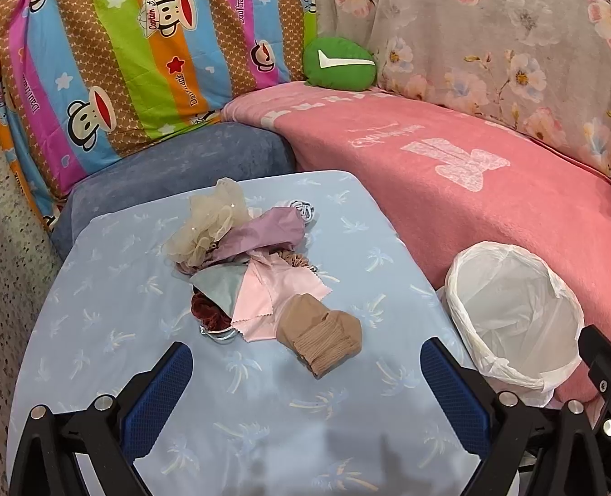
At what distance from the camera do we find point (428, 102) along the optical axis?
1.029 metres

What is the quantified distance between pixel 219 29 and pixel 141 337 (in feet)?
3.508

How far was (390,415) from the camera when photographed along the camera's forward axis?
229 mm

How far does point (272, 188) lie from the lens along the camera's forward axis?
0.559 meters

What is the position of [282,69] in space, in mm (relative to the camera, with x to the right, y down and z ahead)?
(-105, -825, 1094)

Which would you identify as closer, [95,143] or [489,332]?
[489,332]

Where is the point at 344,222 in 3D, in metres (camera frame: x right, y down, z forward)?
(0.064, -0.042, 0.462)

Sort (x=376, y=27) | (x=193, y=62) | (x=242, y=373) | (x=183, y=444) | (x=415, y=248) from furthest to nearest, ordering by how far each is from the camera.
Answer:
(x=376, y=27) → (x=193, y=62) → (x=415, y=248) → (x=242, y=373) → (x=183, y=444)

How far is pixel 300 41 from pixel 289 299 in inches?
50.09

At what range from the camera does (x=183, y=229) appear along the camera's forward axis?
0.314 m

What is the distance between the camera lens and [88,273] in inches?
16.11

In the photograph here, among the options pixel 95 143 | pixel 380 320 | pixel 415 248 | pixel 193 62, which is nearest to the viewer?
pixel 380 320

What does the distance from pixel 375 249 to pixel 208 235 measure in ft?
0.786

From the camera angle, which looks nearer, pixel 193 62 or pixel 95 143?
pixel 95 143

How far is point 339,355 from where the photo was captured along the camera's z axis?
0.877 feet

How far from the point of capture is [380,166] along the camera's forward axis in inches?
22.31

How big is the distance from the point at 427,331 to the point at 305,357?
0.149 m

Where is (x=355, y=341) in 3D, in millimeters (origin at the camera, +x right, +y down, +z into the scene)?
(51, 95, 271)

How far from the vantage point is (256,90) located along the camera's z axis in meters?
1.074

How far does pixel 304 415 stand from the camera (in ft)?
0.777

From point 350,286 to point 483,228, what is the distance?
27.9cm

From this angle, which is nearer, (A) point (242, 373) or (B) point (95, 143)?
(A) point (242, 373)

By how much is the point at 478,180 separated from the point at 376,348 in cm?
42.5
